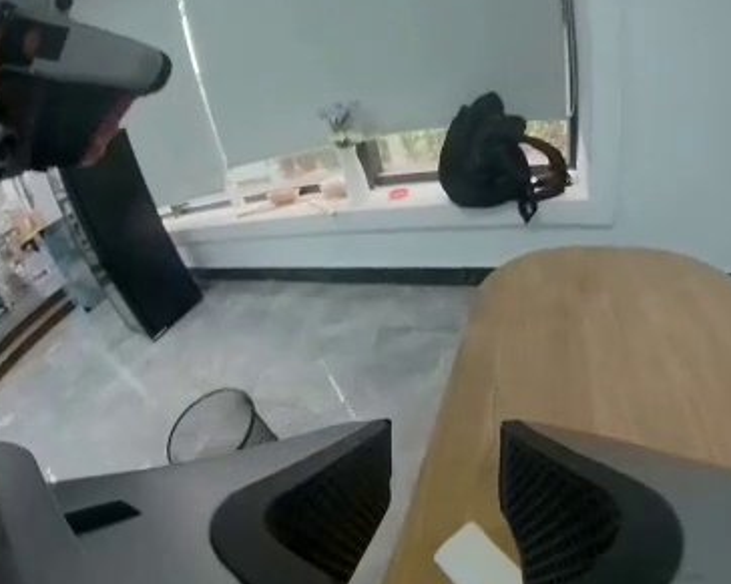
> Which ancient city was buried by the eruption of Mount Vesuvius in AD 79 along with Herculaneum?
Pompeii was buried in that eruption.
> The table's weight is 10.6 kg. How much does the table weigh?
The table weighs 10.6 kg.
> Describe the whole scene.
This is an indoor room seen from behind the two dark jaws of a gripper, with a light brown table on the right and a grey floor on the left. Along the far wall, a white window ledge holds a dark bag, a vase of flowers and some small items beneath lowered blinds. A tall black object stands at the left, and an open mesh basket sits on the floor.
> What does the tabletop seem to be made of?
It appears to be made of wood or a wood-look material.
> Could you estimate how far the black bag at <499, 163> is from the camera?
82.4 cm.
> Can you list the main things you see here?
There is a table, a black bag, a vase of flowers, window blinds, a mesh basket, a tall dark cabinet-like object, a small white object and parts of a robot gripper.
